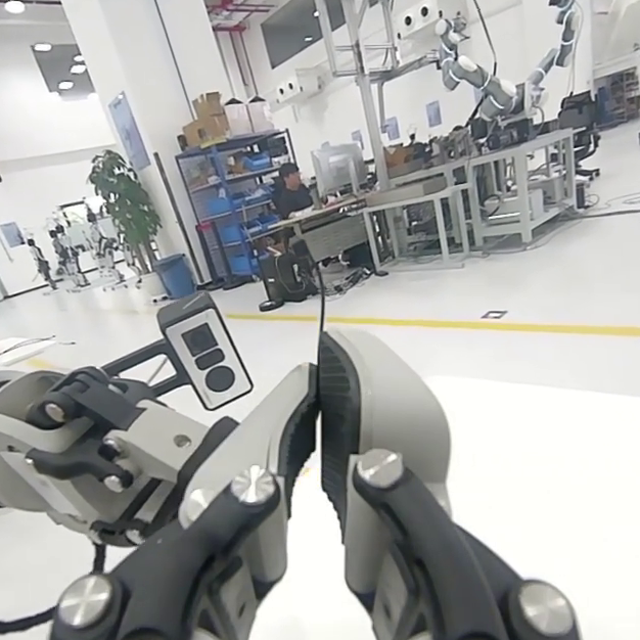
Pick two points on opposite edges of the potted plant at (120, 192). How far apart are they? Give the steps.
Physical size ≈ 134.8 cm
Edges: (100, 154), (156, 257)
Size in pixels = √((156 − 100)² + (257 − 154)²) = 117 px
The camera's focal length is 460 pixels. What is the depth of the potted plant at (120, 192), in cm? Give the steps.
Distance = focal length × physical size ÷ size in pixels = 460 × 134.8 ÷ 117 = 530.0 cm
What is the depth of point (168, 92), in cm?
504.7
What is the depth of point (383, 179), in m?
4.29
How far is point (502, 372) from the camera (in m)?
2.09
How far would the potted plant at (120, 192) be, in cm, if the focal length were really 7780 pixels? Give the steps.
Distance = focal length × physical size ÷ size in pixels = 7780 × 134.8 ÷ 117 = 8963.6 cm
